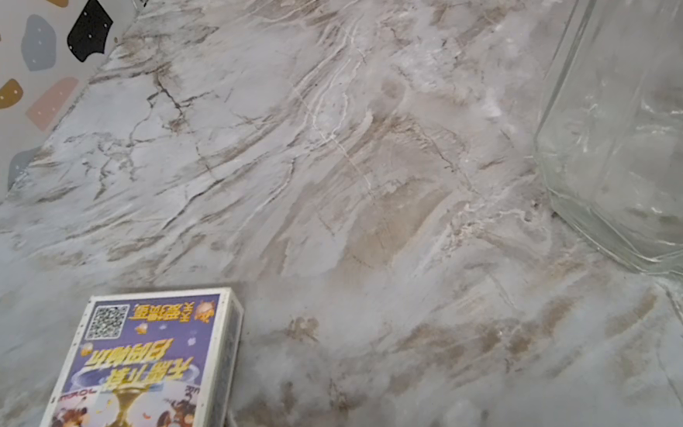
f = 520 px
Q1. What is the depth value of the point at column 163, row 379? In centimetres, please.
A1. 18.9 centimetres

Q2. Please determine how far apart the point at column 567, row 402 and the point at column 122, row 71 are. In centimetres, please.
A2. 32.0 centimetres

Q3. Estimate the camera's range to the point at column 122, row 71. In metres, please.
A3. 0.351 metres

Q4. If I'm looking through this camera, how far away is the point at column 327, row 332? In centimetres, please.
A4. 20.7 centimetres

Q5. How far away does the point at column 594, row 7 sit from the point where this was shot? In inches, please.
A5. 6.5 inches

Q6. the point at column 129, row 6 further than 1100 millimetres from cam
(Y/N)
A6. N

